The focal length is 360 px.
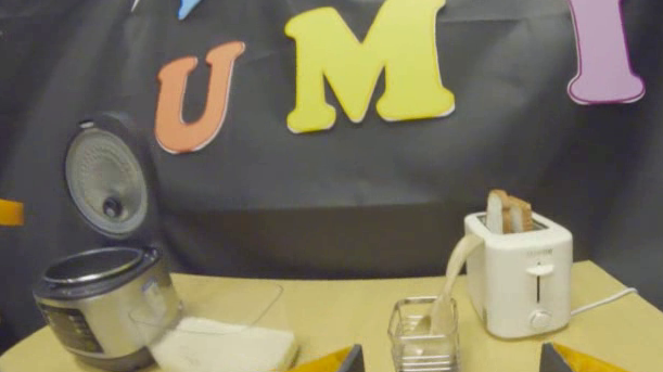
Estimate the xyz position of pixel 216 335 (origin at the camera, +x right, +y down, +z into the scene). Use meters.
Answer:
(-0.188, 0.238, 0.473)

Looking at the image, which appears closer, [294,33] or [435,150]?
[435,150]

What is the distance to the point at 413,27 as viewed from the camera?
2.066ft

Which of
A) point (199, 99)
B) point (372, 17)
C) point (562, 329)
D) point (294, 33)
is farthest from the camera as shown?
point (199, 99)

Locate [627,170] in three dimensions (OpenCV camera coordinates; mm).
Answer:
(534, -49, 494)

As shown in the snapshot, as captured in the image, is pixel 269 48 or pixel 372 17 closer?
pixel 372 17

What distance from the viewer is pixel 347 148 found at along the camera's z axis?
27.58 inches

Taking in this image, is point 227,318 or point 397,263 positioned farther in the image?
point 397,263

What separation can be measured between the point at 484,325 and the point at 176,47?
1.133m

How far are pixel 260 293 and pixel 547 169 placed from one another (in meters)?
0.637

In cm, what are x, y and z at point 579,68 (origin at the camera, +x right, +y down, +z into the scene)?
(40.8, -25.1, 48.4)

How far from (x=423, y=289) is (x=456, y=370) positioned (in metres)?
0.326

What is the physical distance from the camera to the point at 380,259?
710mm

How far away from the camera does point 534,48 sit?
0.521 m

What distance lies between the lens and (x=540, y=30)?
51.2cm

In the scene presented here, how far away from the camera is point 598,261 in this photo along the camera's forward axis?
0.562 m

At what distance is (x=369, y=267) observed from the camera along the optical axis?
0.724 metres

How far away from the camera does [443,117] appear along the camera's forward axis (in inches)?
24.15

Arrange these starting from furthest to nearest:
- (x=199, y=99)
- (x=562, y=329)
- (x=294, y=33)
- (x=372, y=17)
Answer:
(x=199, y=99)
(x=294, y=33)
(x=372, y=17)
(x=562, y=329)

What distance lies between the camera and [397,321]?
1.219ft

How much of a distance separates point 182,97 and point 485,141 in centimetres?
79.0

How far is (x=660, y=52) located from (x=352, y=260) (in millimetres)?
792

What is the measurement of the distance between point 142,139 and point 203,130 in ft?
0.895
